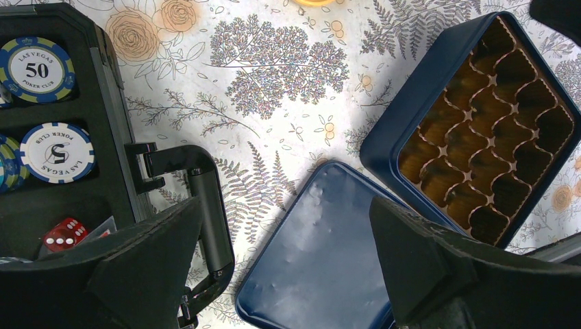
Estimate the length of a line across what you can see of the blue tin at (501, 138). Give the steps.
Physical span ~ 19.7 cm
Opposite edges: (411, 74), (554, 177)
Apparent span = sqrt((554 - 411)**2 + (177 - 74)**2) = 176 px
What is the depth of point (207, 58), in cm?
25.2
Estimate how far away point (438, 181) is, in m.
0.32
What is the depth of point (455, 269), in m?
0.07
